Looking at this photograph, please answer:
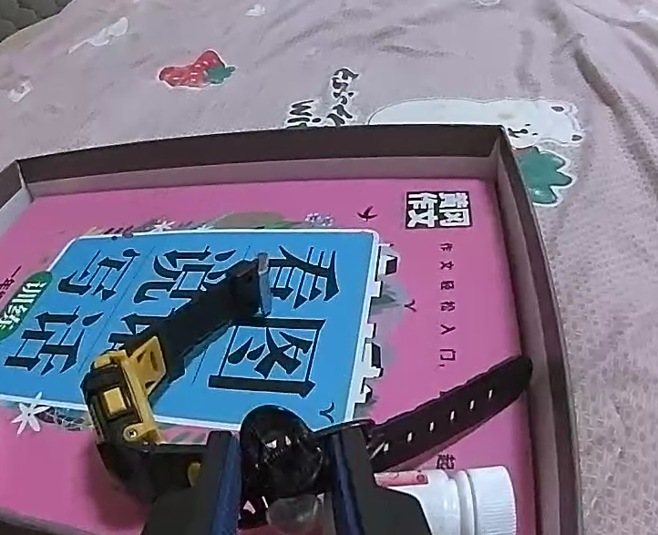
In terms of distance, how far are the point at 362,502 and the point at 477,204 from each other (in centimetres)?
20.4

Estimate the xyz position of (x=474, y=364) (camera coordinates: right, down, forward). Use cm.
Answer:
(5.1, 3.3, 19.0)

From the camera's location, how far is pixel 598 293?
0.221 m

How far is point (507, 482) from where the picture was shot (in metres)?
0.125

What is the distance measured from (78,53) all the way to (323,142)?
17.73 inches

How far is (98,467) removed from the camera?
0.170 metres

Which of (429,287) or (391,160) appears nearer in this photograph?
(429,287)

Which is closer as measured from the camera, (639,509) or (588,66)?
(639,509)

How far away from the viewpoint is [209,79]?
0.463 metres

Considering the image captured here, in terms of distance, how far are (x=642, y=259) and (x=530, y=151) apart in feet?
0.373

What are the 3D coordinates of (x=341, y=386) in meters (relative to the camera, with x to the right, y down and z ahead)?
(0.004, 0.041, 0.190)

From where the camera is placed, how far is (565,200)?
0.918 ft

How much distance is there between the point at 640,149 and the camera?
304 mm

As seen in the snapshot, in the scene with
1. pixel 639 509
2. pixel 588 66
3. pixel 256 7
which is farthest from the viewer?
pixel 256 7

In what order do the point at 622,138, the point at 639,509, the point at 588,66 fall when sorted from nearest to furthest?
the point at 639,509 → the point at 622,138 → the point at 588,66

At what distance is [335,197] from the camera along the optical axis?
11.41 inches

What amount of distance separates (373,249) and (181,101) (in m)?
0.267

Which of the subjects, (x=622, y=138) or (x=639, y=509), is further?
(x=622, y=138)

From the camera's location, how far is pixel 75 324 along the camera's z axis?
0.230 meters

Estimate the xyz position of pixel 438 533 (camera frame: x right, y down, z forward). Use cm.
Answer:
(2.7, 6.1, 11.8)

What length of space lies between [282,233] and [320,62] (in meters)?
0.256

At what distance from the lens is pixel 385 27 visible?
1.664 feet

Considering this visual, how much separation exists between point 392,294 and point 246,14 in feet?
1.613
